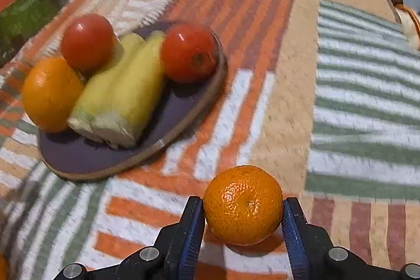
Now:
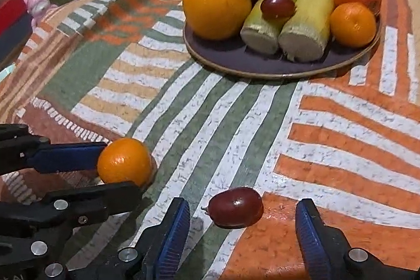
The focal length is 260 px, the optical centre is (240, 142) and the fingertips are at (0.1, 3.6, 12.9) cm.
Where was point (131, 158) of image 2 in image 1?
out of view
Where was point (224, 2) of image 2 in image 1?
[47, 98]
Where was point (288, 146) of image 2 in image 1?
[92, 257]
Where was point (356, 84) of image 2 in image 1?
[167, 173]
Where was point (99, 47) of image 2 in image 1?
out of view
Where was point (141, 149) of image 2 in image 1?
out of view
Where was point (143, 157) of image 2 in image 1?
[0, 266]
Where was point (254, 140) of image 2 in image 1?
[68, 250]
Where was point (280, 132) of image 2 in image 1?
[87, 241]
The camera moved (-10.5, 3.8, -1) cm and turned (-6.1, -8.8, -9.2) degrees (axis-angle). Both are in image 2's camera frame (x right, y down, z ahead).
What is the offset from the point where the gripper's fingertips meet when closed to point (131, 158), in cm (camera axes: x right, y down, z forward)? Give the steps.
Match in image 1: out of view, so can't triangulate
Depth by eye ~ 13.8 cm
Right of the camera ~ -6.2 cm
Down from the camera ~ 0.9 cm
Offset = (right, down, depth) - fingertips = (-6.2, 0.9, 13.8) - (0.1, 3.6, 12.9) = (-6.3, -2.7, 0.9) cm
Would the fingertips close on that exact spot? no
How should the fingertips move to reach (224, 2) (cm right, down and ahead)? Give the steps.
Match in image 1: (47, 98)
Lens distortion: too large to triangulate
Depth by eye ~ 18.9 cm
Right of the camera ~ -1.3 cm
Down from the camera ~ -11.4 cm
Offset = (right, down, depth) - fingertips = (-1.3, -11.4, 18.9) - (0.1, 3.6, 12.9) = (-1.4, -15.0, 6.0) cm
Would the fingertips close on that exact spot? no
